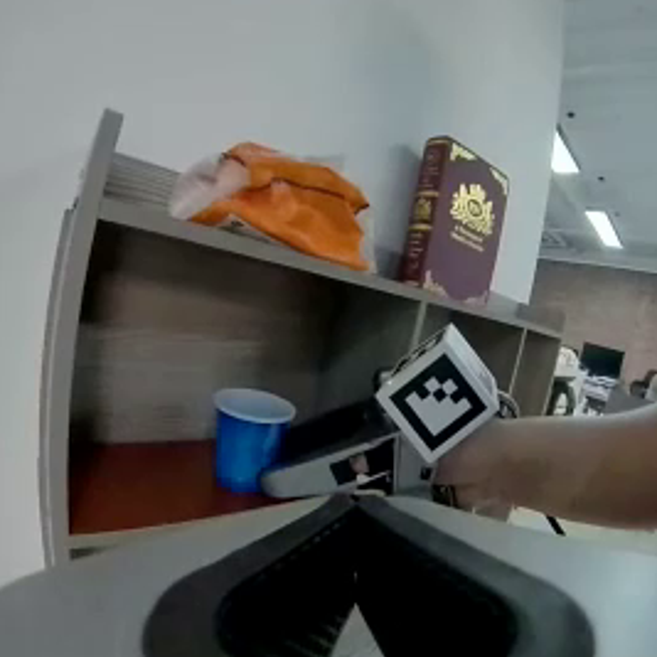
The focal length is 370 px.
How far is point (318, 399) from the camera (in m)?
0.482
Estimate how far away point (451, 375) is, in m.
0.251
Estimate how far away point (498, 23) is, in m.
0.642
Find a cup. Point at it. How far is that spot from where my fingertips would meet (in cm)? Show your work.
Where the fingertips would meet: at (374, 486), depth ≈ 11.0 cm
Cup: at (247, 436), depth ≈ 30.0 cm
Ahead = object depth − fingertip depth = 30.0 − 11.0 = 19.0 cm
Right of the fingertips ≈ -9.4 cm
Down from the fingertips ≈ 4.9 cm
Distance = √(ahead² + right² + down²) = √(19.0² + (-9.4)² + 4.9²) = 21.8 cm
